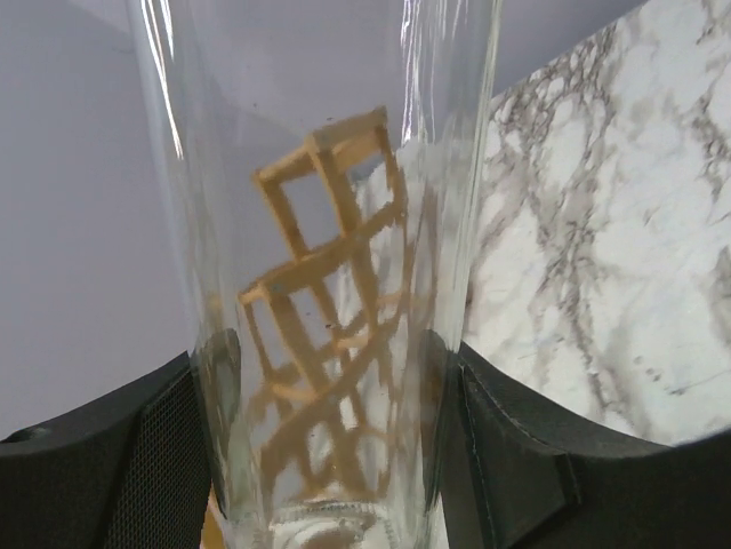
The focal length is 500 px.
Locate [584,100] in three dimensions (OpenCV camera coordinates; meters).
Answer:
(0.228, -0.182, 0.522)

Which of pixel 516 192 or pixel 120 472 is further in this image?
pixel 516 192

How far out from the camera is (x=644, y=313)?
15.36 inches

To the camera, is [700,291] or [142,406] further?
[700,291]

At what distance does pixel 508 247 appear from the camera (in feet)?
1.740

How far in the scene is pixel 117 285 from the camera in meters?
0.599

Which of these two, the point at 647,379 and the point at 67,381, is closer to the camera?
the point at 647,379

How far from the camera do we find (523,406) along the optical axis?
0.089 m

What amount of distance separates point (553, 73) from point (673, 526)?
621mm

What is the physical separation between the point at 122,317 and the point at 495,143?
19.81 inches

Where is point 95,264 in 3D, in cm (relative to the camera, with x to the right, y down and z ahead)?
(-32.8, -1.2, 58.9)

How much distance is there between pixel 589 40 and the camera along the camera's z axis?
0.551 metres

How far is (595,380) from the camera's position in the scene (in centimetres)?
40.1

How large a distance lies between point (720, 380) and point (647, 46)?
33.0 centimetres

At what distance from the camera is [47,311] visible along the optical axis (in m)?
0.547

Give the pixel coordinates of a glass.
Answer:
(322,263)

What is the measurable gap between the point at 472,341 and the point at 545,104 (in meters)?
0.283

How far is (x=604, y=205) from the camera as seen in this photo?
17.95 inches
